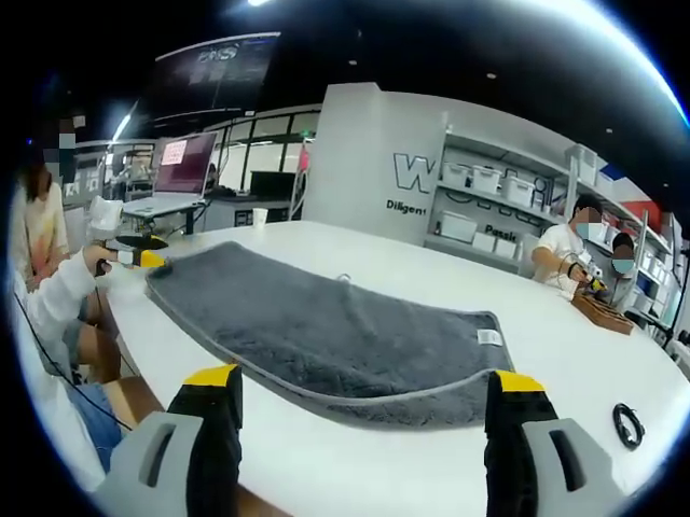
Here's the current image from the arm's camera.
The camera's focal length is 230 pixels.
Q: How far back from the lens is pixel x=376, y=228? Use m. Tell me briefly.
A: 2.98 m.
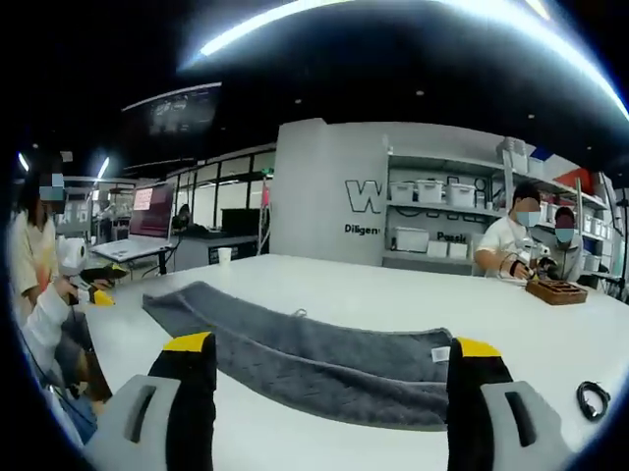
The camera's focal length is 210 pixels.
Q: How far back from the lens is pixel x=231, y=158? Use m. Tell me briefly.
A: 4.09 m.
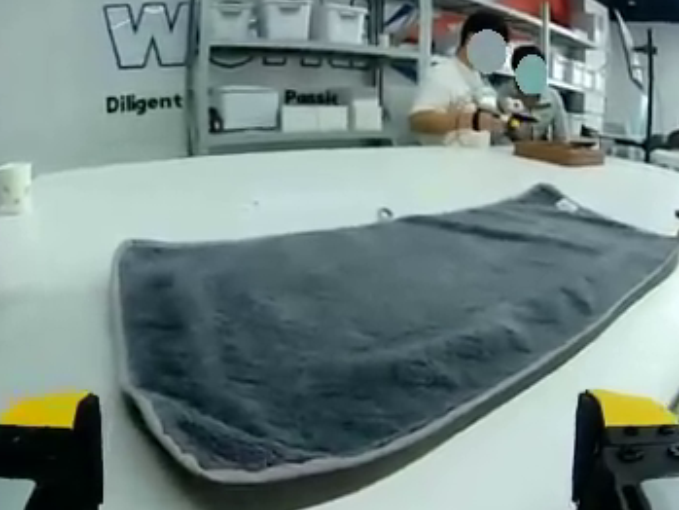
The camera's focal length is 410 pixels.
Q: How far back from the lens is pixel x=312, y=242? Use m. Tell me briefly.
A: 0.47 m.
